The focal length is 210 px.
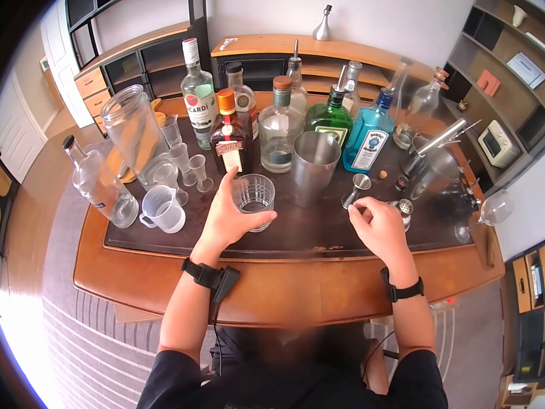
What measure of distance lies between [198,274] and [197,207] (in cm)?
20.2

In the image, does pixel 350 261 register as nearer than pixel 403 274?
No

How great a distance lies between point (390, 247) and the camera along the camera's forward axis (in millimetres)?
286

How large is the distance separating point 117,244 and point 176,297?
0.861ft

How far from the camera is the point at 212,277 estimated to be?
33.6 cm

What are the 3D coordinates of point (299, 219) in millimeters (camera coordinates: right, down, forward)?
(62, 34, 476)

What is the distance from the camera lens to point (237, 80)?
1.365ft

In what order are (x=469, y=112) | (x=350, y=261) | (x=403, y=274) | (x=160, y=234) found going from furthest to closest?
(x=469, y=112), (x=160, y=234), (x=350, y=261), (x=403, y=274)

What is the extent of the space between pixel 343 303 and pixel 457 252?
1.265 feet

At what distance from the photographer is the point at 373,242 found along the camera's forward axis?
30.5cm

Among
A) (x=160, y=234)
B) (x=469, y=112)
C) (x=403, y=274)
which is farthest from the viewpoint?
(x=469, y=112)

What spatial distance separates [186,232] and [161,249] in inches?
2.81

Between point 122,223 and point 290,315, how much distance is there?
0.46 metres

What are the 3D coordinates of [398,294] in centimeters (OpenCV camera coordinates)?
(20.4, 15.2, 28.0)

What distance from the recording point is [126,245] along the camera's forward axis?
41.8 centimetres

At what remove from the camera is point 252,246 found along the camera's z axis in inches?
18.28

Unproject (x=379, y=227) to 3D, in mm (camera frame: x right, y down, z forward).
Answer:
(168, 37, 299)

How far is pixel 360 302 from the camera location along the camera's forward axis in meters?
0.35

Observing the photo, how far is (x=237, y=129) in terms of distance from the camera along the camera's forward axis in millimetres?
399

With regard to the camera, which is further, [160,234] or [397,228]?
[160,234]

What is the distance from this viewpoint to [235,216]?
339 millimetres

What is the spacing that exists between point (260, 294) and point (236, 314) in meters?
0.06
